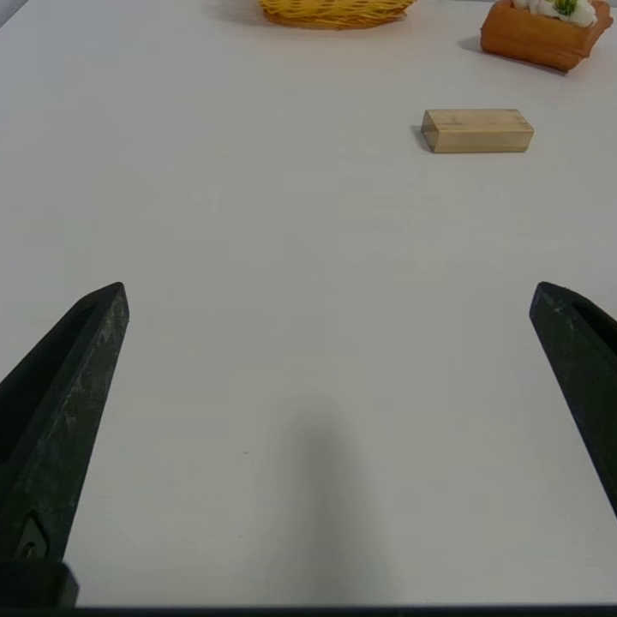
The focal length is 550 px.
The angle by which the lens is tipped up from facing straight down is 45°.
